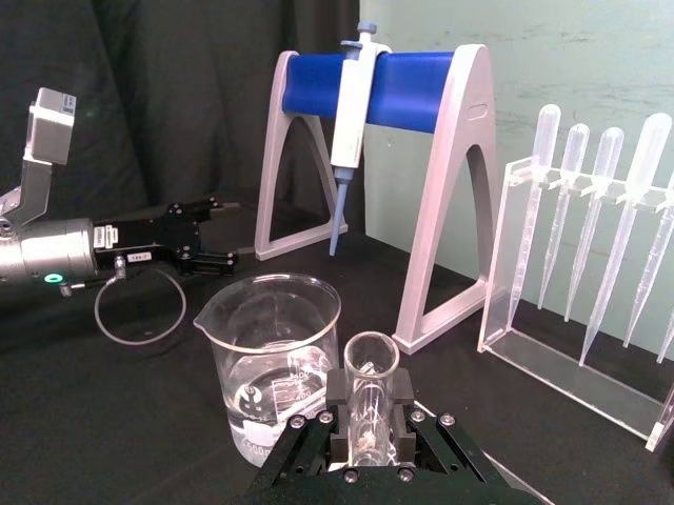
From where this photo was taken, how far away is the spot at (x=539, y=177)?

Around 32.2 centimetres.

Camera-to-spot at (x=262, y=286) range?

Around 32.1 centimetres.

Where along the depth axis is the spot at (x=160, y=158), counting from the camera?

Around 81.0 centimetres.

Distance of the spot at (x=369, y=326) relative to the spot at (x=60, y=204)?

Around 60.5 centimetres.

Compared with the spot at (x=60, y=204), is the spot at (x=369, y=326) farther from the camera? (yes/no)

No.

